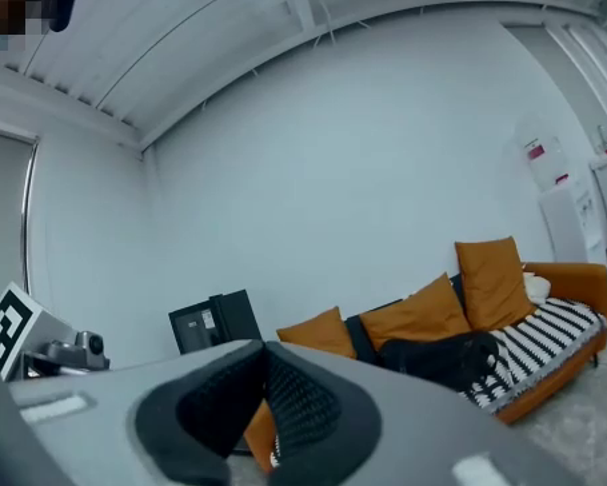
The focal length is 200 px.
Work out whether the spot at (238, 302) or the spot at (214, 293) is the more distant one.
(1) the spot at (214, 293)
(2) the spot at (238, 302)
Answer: 1
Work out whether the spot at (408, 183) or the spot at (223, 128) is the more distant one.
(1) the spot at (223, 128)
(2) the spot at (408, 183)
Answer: 1
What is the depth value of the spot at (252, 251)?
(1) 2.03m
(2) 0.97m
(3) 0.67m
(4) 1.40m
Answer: 4
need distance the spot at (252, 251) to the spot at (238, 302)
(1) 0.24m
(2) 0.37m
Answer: 2
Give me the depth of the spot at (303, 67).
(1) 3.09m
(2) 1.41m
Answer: 2
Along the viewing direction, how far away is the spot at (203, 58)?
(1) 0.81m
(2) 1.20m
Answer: 2
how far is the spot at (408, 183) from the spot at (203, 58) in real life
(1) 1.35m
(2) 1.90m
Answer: 2
